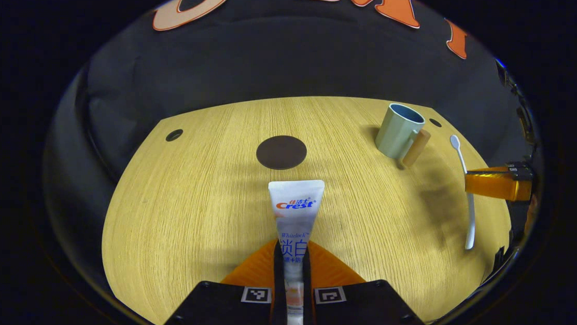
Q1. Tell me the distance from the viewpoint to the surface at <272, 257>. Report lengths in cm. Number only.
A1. 9.1

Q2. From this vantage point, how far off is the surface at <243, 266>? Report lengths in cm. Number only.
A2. 8.0

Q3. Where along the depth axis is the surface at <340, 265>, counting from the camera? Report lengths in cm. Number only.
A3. 8.1

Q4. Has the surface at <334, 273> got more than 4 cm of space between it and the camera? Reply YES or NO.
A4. YES

